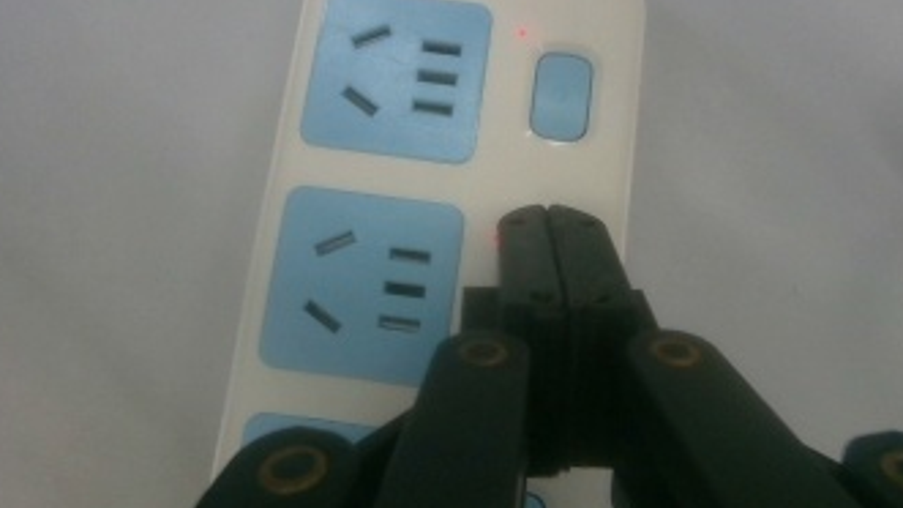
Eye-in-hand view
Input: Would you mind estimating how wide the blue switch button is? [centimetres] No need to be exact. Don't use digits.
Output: One centimetre.
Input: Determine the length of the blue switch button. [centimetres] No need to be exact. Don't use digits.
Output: Two centimetres.
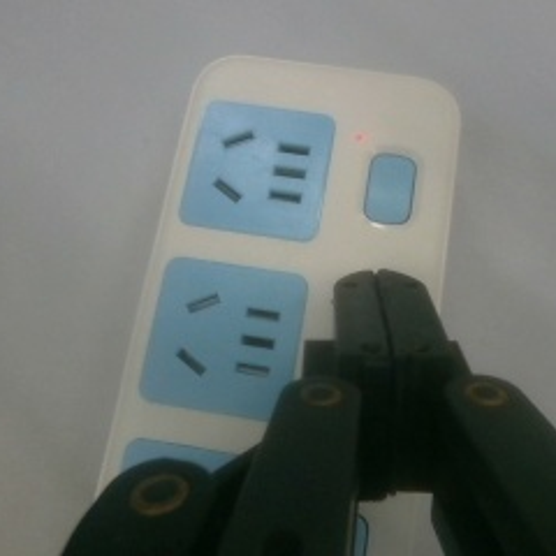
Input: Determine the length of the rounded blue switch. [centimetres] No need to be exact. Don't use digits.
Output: Two centimetres.
